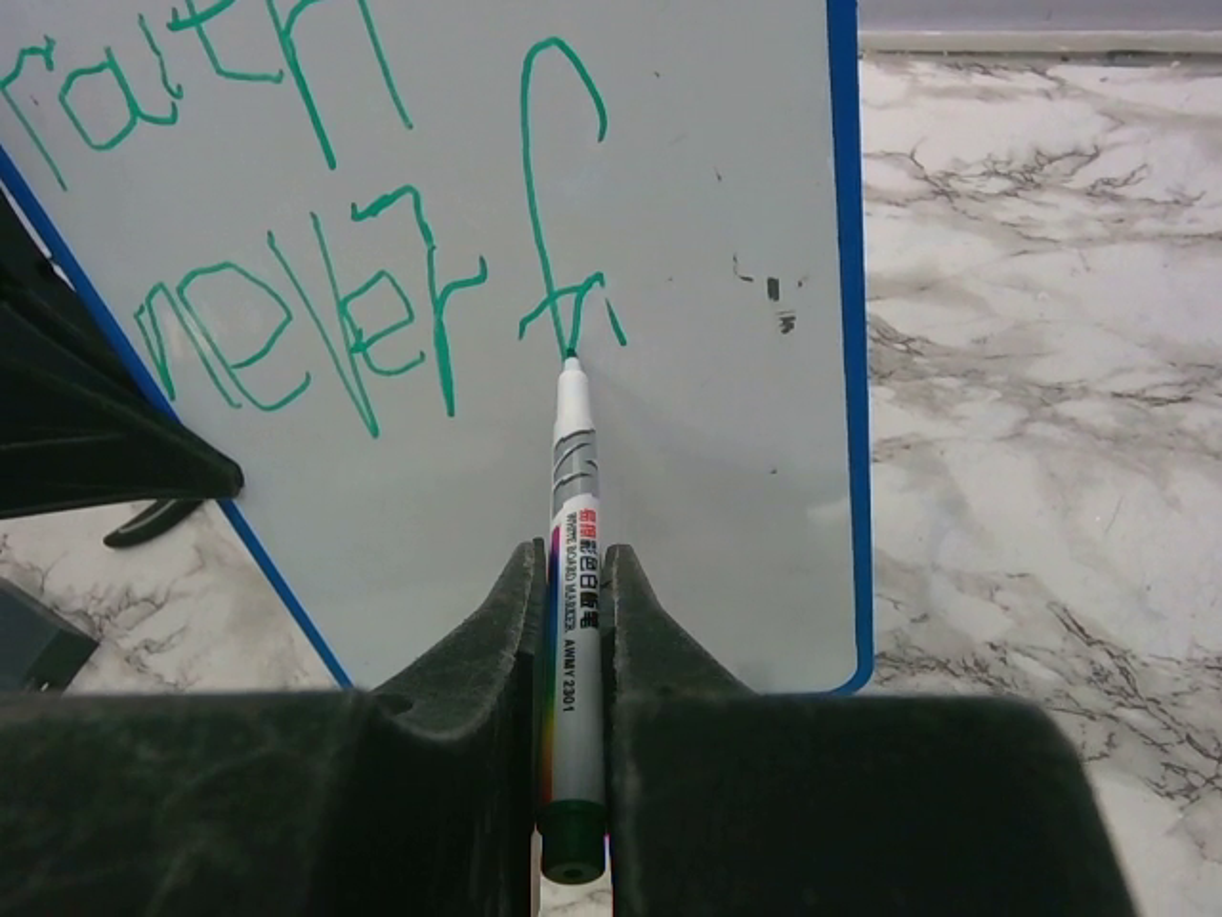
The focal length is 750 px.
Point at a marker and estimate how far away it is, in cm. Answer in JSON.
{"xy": [569, 491], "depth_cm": 15.0}
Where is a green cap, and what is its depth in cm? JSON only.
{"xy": [569, 826], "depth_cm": 9.0}
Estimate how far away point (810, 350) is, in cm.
18.7
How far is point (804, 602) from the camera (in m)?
0.24
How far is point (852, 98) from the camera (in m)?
0.15
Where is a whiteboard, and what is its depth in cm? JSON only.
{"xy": [340, 220], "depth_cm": 18.6}
